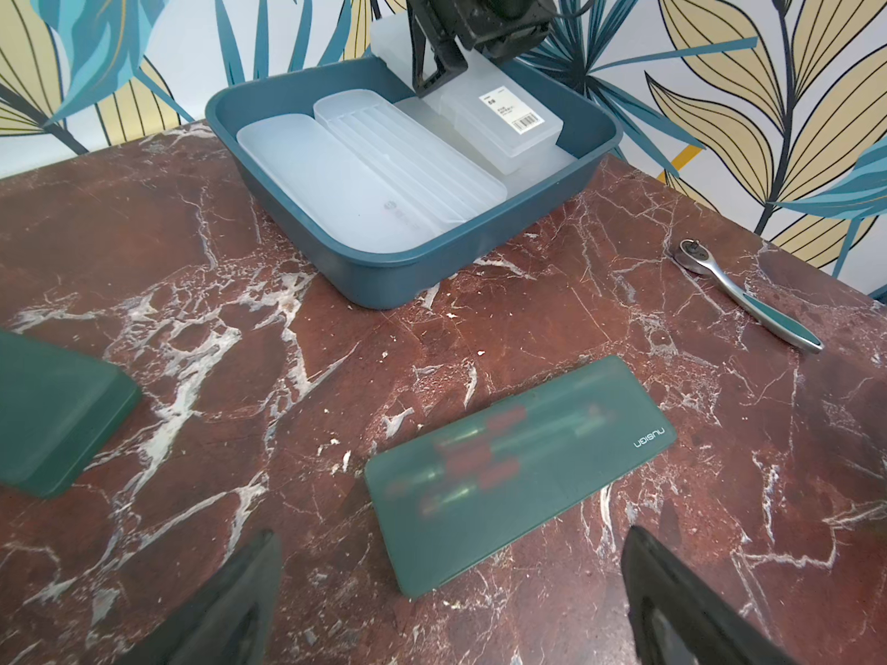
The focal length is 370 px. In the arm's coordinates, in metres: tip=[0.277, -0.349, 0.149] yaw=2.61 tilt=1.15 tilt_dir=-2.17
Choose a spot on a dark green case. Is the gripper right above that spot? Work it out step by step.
Dark green case: at (482, 479)
Going straight down, the gripper lands at: (414, 592)
Error right in the image ≈ 0.035 m
Error up in the image ≈ 0.052 m
Image right, in the arm's axes = (cos(yaw), sin(yaw)) = (cos(2.61), sin(2.61)) = (-0.862, 0.507)
Image up, in the arm's axes = (-sin(yaw), cos(yaw)) = (-0.507, -0.862)
Move = error right * image right + error up * image up = 0.035 * (-0.862, 0.507) + 0.052 * (-0.507, -0.862) = (-0.057, -0.027) m
Target = tip + move = (0.277, -0.349) + (-0.057, -0.027) = (0.220, -0.376) m
Distance to move = sqrt((-0.057)^2 + (-0.027)^2) = 0.063 m
Lined up (within 0.02 m)? 0.063 >= 0.02, so no
